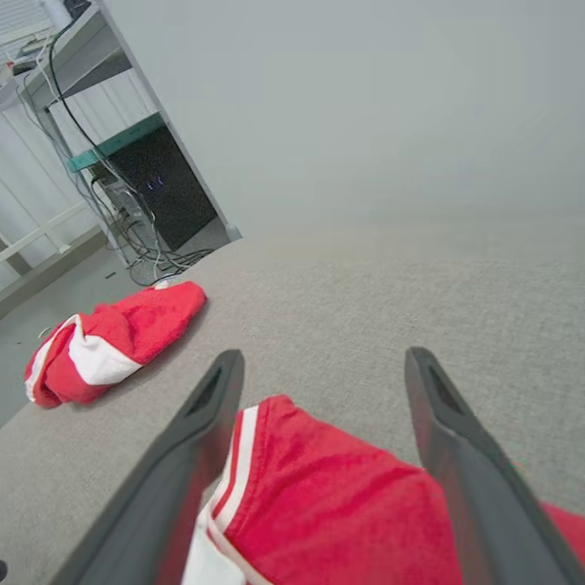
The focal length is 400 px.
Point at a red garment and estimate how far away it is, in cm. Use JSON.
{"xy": [107, 342], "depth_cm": 34.2}
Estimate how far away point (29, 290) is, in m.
1.96
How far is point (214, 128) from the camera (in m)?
0.84
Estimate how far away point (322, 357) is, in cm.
27.7
